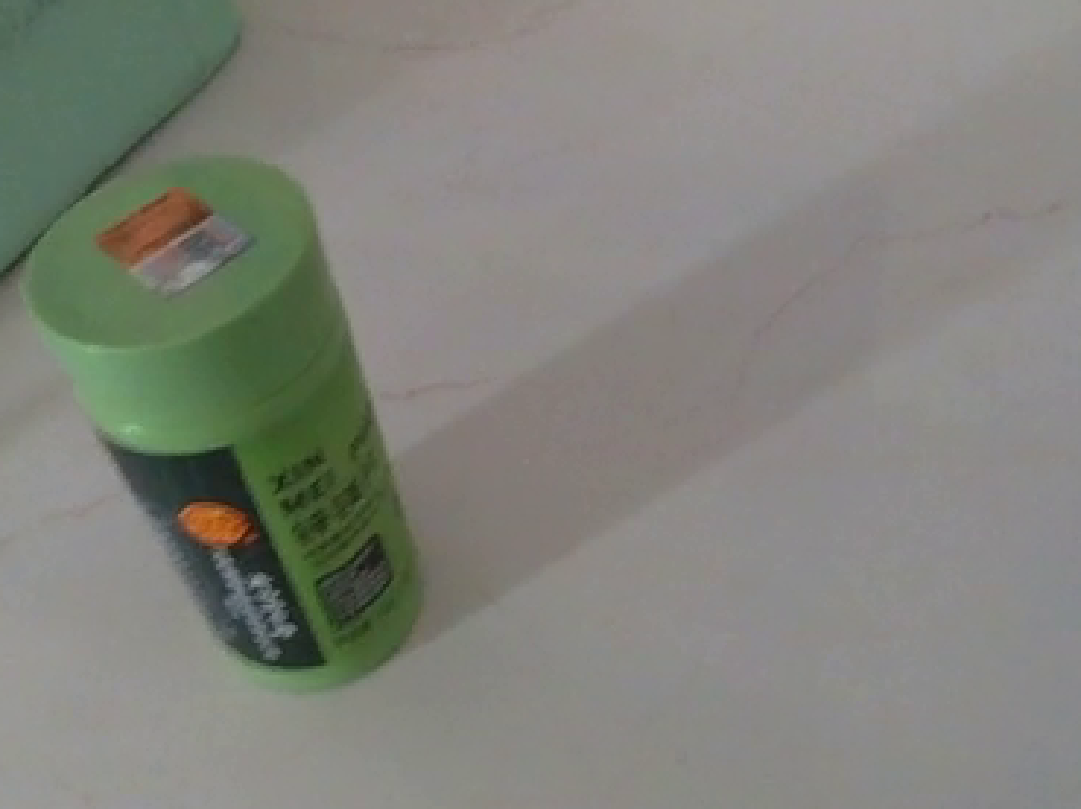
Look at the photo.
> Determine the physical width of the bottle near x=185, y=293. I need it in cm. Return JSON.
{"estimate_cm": 4.6}
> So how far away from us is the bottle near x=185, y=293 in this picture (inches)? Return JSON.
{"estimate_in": 7.1}
